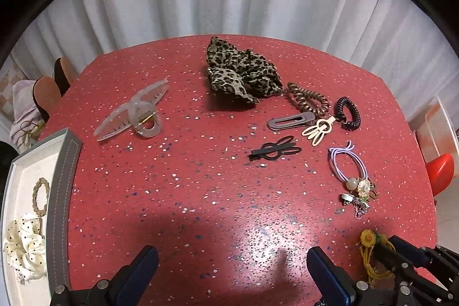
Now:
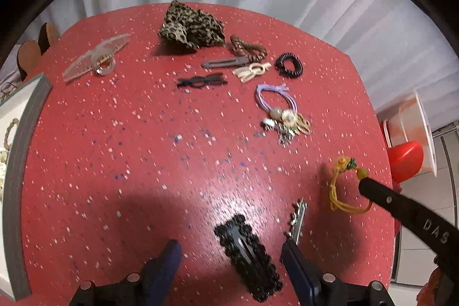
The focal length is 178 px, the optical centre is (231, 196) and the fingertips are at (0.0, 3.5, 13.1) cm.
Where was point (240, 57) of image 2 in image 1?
[305, 112]
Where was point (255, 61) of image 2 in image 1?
[320, 116]
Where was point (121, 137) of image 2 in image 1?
[196, 228]
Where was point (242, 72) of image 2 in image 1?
[311, 133]
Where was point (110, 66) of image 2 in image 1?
[156, 126]
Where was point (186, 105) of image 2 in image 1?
[265, 185]
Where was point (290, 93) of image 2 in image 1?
[356, 151]
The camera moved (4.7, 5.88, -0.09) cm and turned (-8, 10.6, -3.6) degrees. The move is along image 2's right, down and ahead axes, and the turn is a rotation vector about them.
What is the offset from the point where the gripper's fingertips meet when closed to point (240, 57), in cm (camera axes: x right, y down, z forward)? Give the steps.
In image 1: (305, 112)
Lens distortion: too large to triangulate
Depth ≈ 17.1 cm
Right of the camera ≈ 1.1 cm
Down from the camera ≈ -17.3 cm
Offset = (right, down, depth) − fingertips = (1.1, -17.3, 17.1) − (0.0, 3.5, 13.1) = (1.1, -20.8, 4.0) cm
Between the fingers? no
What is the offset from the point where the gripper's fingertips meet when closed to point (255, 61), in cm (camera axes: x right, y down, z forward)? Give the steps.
In image 1: (320, 116)
Lens distortion: too large to triangulate
Depth ≈ 17.7 cm
Right of the camera ≈ 3.1 cm
Down from the camera ≈ -17.2 cm
Offset = (right, down, depth) − fingertips = (3.1, -17.2, 17.7) − (0.0, 3.5, 13.1) = (3.1, -20.7, 4.6) cm
Between the fingers? no
